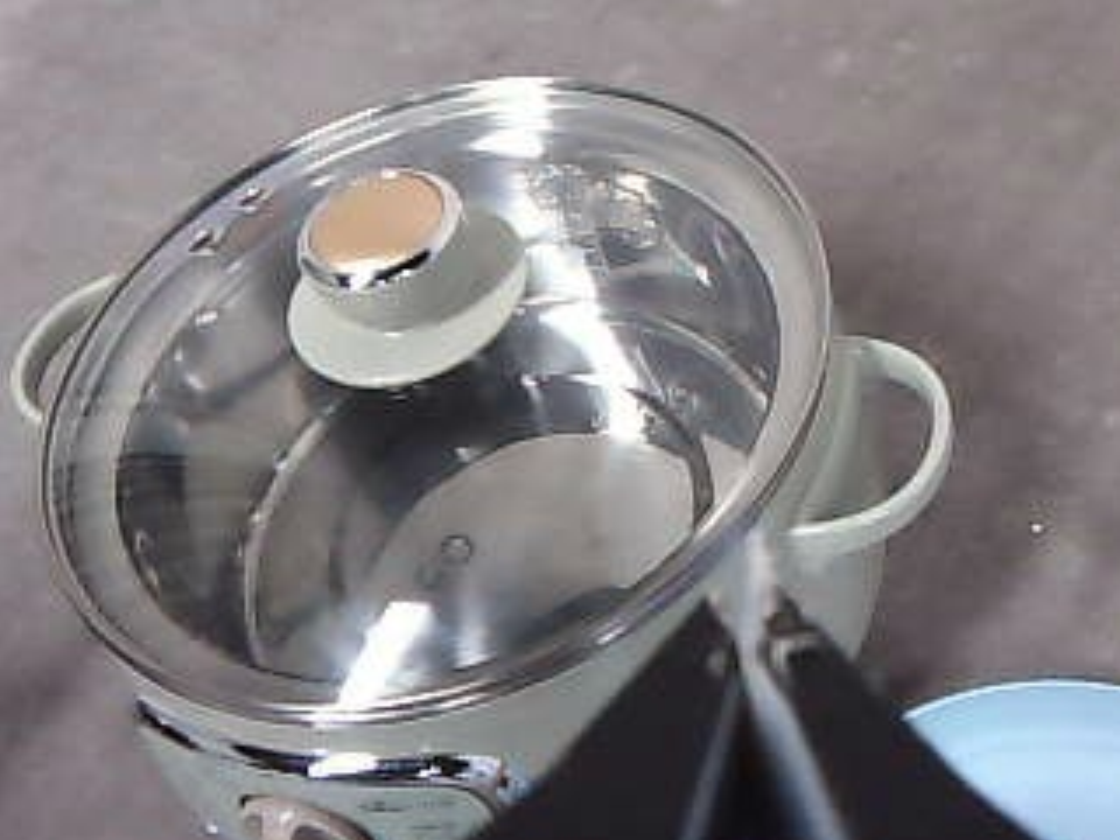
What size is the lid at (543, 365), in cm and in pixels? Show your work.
Actual size ~ 23.6 cm
Edge pixels: (49, 530), (823, 272)
Size in the image = sqrt((823 - 49)**2 + (530 - 272)**2) = 816 px
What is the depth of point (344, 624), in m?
0.538
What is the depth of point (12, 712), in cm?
57.9
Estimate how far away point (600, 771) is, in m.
0.096
